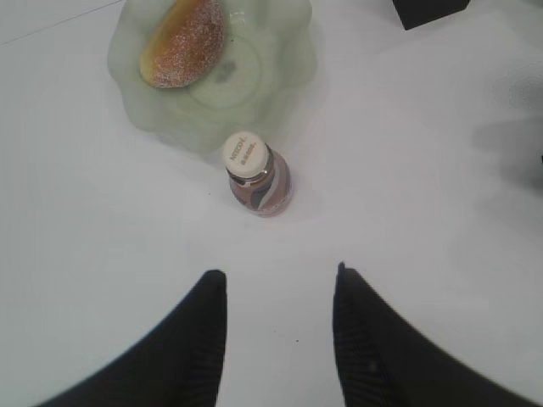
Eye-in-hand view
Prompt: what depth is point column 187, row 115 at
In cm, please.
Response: About 47.2 cm.

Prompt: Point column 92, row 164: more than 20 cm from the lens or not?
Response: Yes.

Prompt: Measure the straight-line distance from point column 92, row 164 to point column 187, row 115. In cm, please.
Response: About 12.4 cm.

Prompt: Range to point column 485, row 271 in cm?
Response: About 41.9 cm.

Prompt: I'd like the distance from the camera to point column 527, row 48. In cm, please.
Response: About 45.4 cm.

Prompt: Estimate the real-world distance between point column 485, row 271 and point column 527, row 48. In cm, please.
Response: About 24.4 cm.

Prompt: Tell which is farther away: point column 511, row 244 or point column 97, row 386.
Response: Point column 511, row 244.

